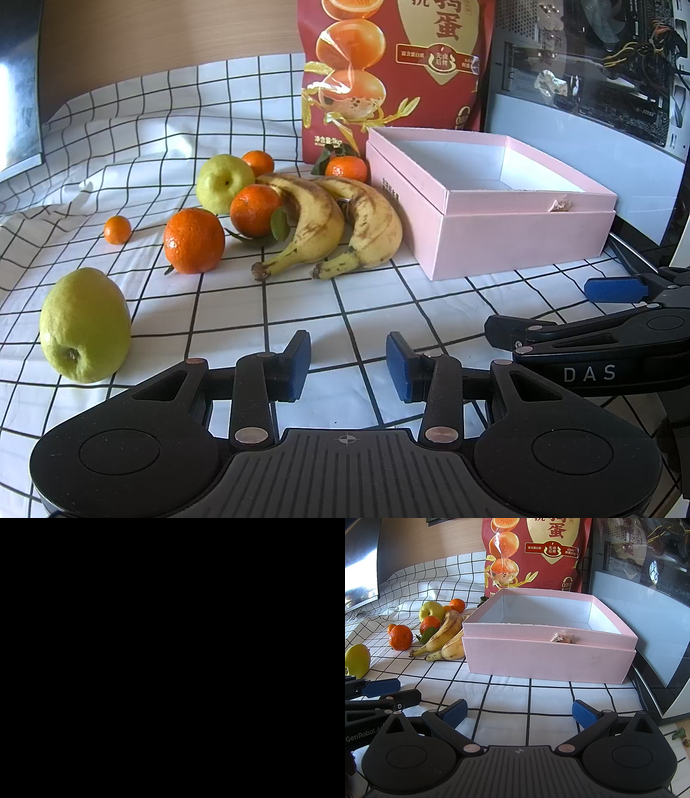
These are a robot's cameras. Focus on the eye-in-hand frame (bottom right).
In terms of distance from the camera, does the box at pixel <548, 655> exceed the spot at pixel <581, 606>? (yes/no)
No.
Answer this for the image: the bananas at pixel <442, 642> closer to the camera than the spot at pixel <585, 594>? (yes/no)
Yes.
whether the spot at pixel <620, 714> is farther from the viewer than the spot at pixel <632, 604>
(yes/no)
No.
